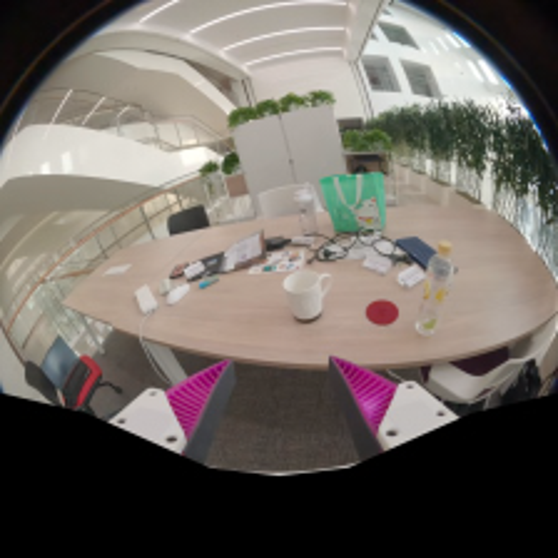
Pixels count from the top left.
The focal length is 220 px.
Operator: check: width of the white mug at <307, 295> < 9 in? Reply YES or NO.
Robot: YES.
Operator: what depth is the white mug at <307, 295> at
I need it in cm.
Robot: 51 cm.
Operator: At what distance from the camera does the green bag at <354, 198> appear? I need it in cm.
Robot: 82 cm.
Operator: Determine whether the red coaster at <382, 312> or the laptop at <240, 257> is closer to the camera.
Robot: The red coaster.
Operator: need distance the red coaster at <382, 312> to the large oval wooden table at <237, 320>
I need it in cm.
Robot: 40 cm.
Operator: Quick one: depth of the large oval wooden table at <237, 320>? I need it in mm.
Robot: 624 mm.
